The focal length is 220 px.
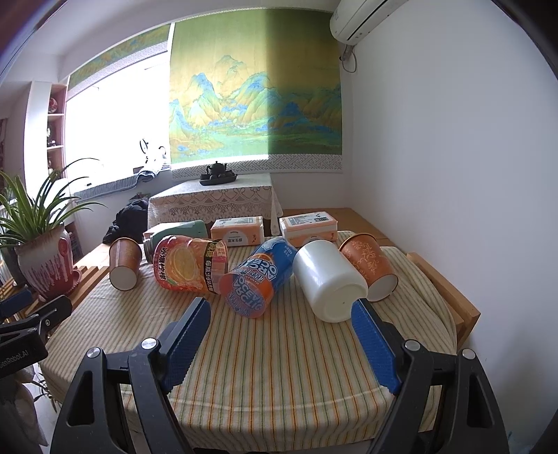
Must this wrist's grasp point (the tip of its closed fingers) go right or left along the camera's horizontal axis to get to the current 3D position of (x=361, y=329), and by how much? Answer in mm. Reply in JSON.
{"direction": "right", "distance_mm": 40}

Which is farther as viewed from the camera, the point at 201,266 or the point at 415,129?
the point at 415,129

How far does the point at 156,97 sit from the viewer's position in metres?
1.48

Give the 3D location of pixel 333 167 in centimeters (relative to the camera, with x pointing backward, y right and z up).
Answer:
(-177.3, 46.8, 64.8)

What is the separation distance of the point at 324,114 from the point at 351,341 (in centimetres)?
182.4

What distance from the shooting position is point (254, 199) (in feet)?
3.63

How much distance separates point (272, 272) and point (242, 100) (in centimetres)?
173.4

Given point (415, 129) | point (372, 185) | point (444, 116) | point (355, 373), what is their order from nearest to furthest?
1. point (355, 373)
2. point (444, 116)
3. point (415, 129)
4. point (372, 185)

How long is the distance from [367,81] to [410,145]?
2.346 ft

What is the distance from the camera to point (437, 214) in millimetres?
802

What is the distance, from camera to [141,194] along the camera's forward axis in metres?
1.67

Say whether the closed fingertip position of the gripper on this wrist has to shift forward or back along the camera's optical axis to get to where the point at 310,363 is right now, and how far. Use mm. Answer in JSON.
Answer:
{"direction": "forward", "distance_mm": 70}

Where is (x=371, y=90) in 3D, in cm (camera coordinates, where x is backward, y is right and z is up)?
(-116.2, 66.1, 107.9)

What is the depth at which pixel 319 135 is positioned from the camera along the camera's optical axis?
165.2 cm

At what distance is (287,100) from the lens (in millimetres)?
1509

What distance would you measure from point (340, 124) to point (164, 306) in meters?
1.87

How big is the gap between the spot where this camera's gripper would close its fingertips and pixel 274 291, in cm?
14.2

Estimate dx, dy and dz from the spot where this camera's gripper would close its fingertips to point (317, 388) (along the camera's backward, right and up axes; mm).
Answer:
(-40, 35, -104)

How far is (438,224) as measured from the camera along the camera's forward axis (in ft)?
2.65

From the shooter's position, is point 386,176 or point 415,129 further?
point 386,176

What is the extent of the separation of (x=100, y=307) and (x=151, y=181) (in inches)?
71.10

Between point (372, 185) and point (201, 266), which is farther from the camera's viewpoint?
point (372, 185)

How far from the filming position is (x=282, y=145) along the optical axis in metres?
1.68

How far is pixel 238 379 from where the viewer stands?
0.593 ft

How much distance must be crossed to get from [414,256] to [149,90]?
7.970ft

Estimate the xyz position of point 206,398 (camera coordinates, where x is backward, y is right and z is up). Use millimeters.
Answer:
(-155, -70, -150)

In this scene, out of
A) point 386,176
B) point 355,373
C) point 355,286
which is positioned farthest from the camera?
point 386,176
